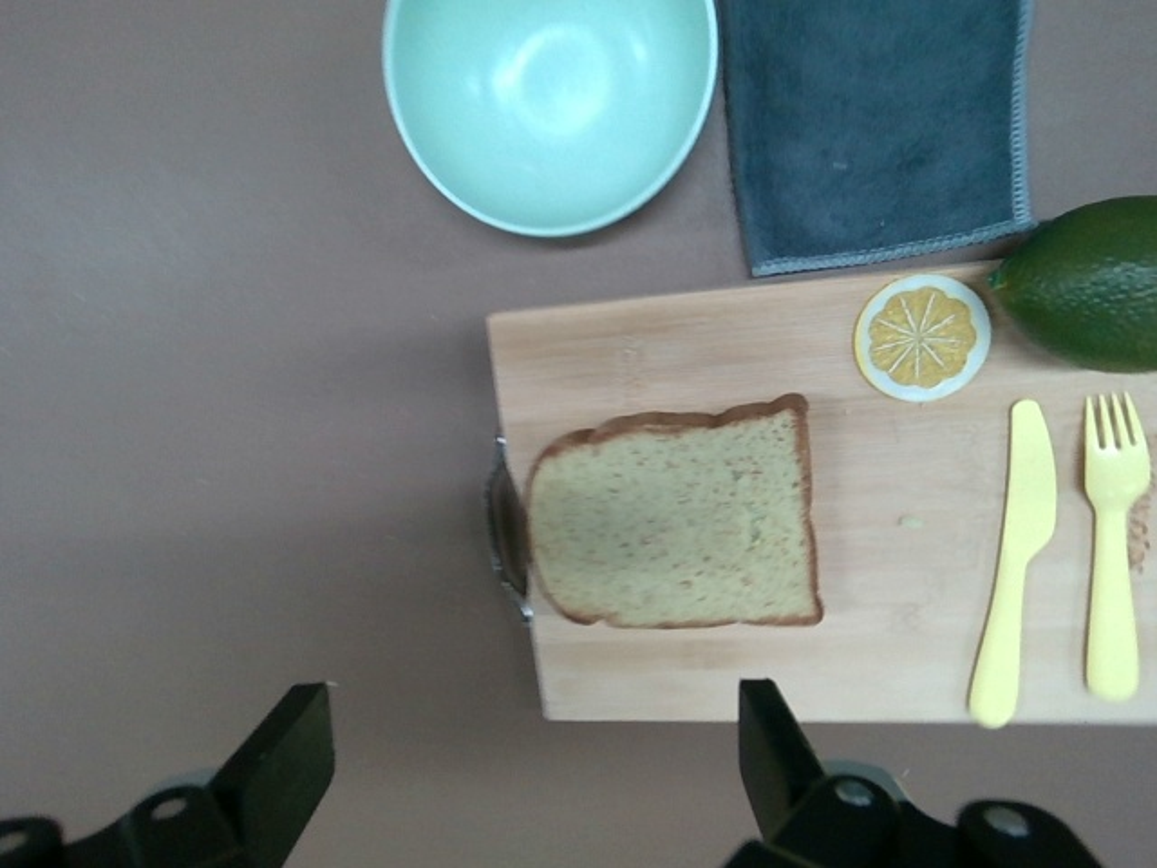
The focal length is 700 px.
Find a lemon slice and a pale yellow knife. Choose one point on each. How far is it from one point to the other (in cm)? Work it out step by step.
Lemon slice: pixel (922, 330), depth ≈ 31.5 cm
Pale yellow knife: pixel (1031, 501), depth ≈ 32.9 cm
Offset in the image plane ≈ 9.9 cm
Depth offset = 32.9 − 31.5 = 1.4 cm
Distance = √(offset in the image plane² + depth offset²) = √(9.9² + 1.4²) = 10.0 cm
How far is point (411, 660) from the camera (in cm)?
42.4
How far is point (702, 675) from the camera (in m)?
0.39
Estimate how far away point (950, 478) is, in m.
0.33
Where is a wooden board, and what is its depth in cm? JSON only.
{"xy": [910, 474], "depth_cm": 33.7}
